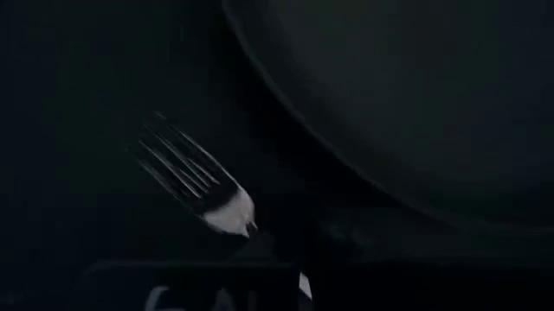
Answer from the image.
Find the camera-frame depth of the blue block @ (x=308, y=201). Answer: I don't see a blue block.
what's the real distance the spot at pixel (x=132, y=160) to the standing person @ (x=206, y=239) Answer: This photo doesn't show any standing person.
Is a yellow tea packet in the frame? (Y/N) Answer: N
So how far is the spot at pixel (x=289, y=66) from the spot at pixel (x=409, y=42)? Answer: Approximately 0.06 m
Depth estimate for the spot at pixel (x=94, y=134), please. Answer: Approximately 0.12 m
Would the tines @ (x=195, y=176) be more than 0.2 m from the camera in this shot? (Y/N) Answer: N
